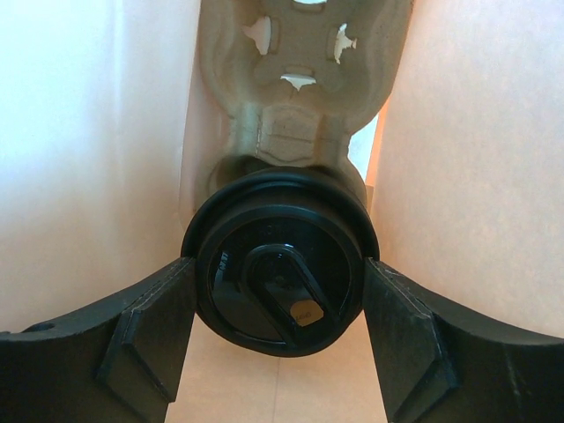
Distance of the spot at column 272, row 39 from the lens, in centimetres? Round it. 19 cm from the camera.
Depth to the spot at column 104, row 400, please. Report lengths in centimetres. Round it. Approximately 7 cm.
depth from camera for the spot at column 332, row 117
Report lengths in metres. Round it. 0.20 m.
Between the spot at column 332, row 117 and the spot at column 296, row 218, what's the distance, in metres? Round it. 0.09 m
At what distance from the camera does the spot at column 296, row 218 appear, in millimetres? 135 mm.
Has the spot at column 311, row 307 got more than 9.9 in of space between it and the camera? No.
